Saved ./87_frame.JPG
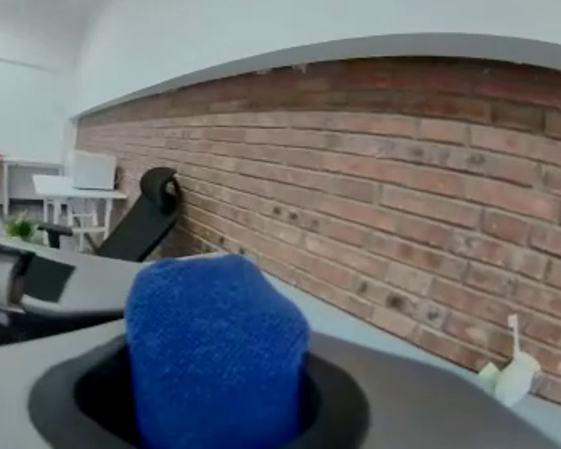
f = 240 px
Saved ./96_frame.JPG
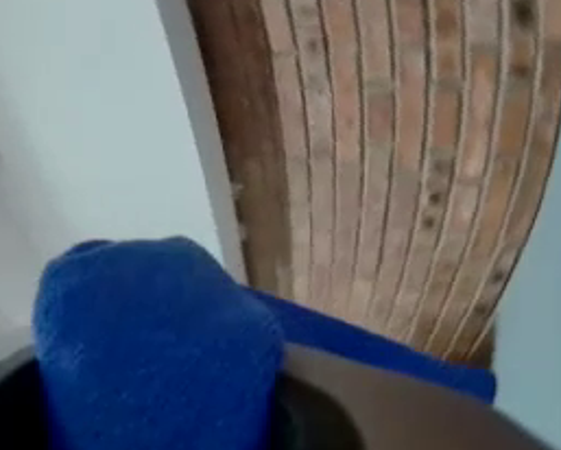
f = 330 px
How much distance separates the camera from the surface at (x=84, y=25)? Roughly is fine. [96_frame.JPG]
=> 0.55 meters.
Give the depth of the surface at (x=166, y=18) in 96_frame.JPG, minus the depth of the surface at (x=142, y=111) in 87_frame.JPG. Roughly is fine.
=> -0.79 meters.
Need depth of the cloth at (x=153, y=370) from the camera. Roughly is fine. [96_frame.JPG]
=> 0.07 meters.
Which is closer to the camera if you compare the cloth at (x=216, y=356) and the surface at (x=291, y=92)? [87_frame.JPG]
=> The cloth at (x=216, y=356).
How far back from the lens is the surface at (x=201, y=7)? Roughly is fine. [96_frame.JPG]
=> 0.60 meters.
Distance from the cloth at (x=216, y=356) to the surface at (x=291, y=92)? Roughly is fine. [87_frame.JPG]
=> 0.82 meters.
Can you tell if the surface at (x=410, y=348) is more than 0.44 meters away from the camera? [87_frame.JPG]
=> Yes.
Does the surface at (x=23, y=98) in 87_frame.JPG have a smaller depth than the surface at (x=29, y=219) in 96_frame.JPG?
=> No.
